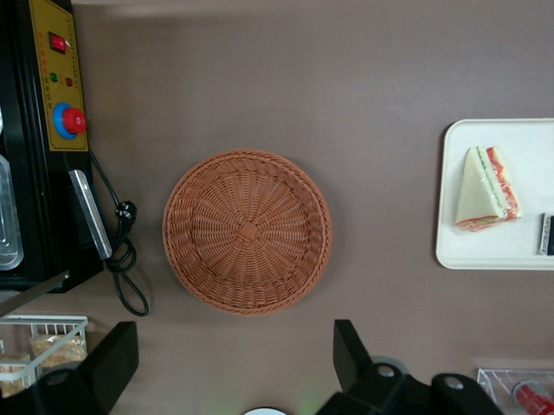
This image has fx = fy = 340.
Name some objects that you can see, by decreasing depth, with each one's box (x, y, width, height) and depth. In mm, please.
- white plastic basket: [0, 316, 88, 72], 707 mm
- packaged bread: [31, 335, 56, 33], 664 mm
- brown wicker basket: [163, 150, 169, 166], 624 mm
- white tray: [436, 118, 118, 152], 571 mm
- sandwich: [455, 147, 66, 85], 549 mm
- clear plastic container: [0, 155, 23, 116], 547 mm
- black toaster oven: [0, 0, 111, 292], 523 mm

